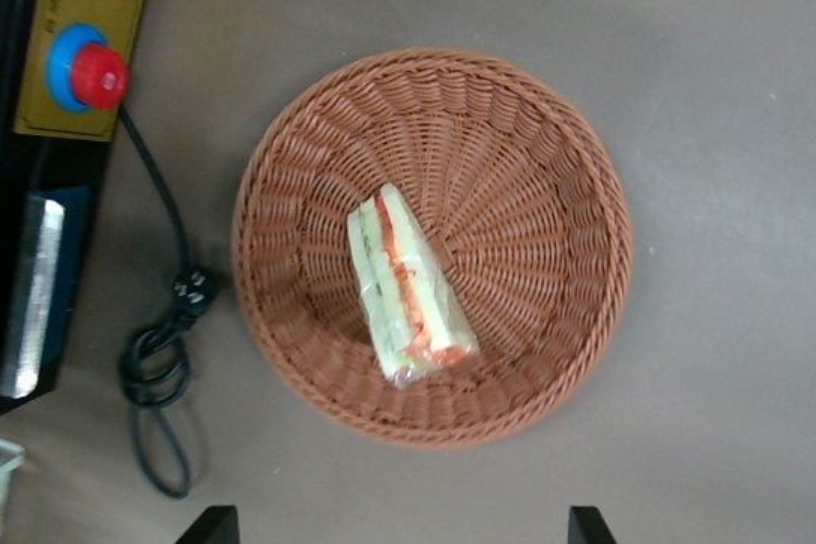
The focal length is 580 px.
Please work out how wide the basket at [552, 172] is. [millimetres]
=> 291 mm
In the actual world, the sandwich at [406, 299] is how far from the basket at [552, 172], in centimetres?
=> 15.5 cm
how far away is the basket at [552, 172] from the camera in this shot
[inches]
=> 17.3 in
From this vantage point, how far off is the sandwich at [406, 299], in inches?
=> 15.2 in
